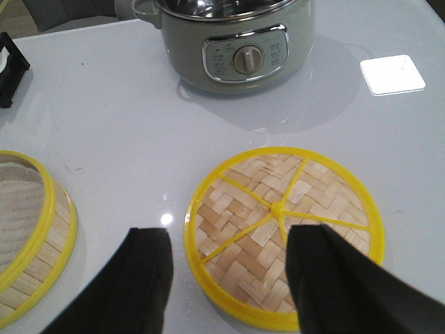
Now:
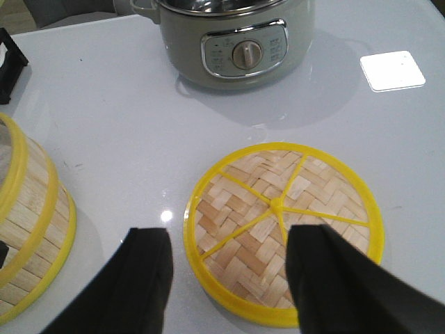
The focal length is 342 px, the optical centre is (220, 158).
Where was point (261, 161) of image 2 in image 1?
[262, 165]
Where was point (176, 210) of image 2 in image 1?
[176, 214]
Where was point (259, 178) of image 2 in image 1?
[260, 182]
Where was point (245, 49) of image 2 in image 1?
[246, 53]
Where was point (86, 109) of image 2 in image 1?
[87, 113]
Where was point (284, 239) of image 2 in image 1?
[284, 243]
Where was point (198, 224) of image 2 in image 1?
[199, 228]
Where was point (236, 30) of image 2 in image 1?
[237, 35]
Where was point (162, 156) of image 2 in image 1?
[163, 160]
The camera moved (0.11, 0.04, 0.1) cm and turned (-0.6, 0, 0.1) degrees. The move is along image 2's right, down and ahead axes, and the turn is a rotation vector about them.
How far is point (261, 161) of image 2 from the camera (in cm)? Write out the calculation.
Match in image 1: (262, 165)
Lens distortion: small
Corrected for the turn = (262, 165) rotated by (0.6, 0, -0.1) degrees = (262, 161)
Disparity in x = 262 - 261 = 1 px, too small to triangulate
Estimated depth ≈ 43.7 cm
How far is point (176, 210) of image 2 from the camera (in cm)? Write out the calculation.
Match in image 1: (176, 214)
Lens distortion: small
Corrected for the turn = (176, 214) rotated by (0.6, 0, -0.1) degrees = (176, 210)
Disparity in x = 176 - 176 = 0 px, too small to triangulate
Estimated depth ≈ 44.3 cm
